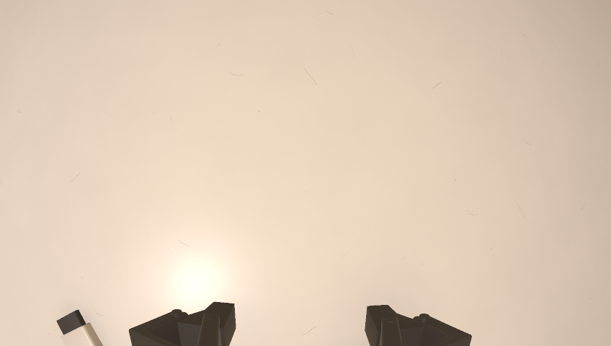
the depth at the plug at (77, 331)?
That's 0.121 meters.

The spot at pixel (68, 167) is how far from the camera?
I'd estimate 0.142 meters.

distance from camera to the spot at pixel (261, 161)?
Estimated at 0.152 meters.

The plug at (77, 331) is how far from the spot at pixel (458, 80)?
The distance is about 0.263 meters.

